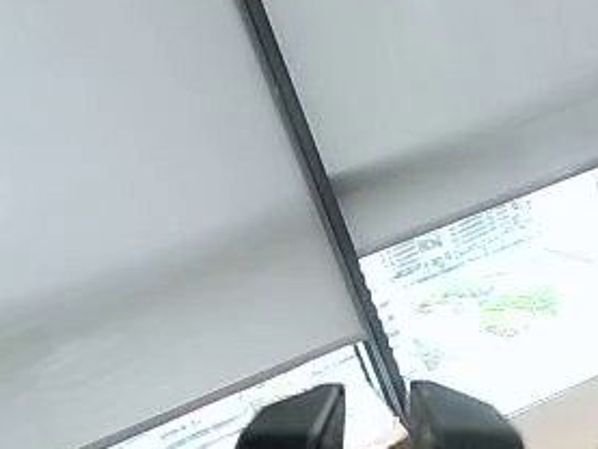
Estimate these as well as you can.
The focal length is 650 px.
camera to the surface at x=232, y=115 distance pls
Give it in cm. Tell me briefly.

The camera is separated from the surface at x=232, y=115 by 151.7 cm.

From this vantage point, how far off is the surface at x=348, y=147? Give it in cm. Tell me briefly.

The surface at x=348, y=147 lies at roughly 158.4 cm from the camera.

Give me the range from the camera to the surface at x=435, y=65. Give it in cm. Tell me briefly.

Along the camera's viewing axis, the surface at x=435, y=65 is 158.9 cm out.

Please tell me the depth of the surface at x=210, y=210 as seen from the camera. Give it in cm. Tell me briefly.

Looking through the camera, the surface at x=210, y=210 is about 152.9 cm away.

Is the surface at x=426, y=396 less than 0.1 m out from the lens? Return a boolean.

true

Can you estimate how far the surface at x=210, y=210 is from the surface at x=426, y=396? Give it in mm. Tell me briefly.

The distance of the surface at x=426, y=396 from the surface at x=210, y=210 is about 1461 mm.

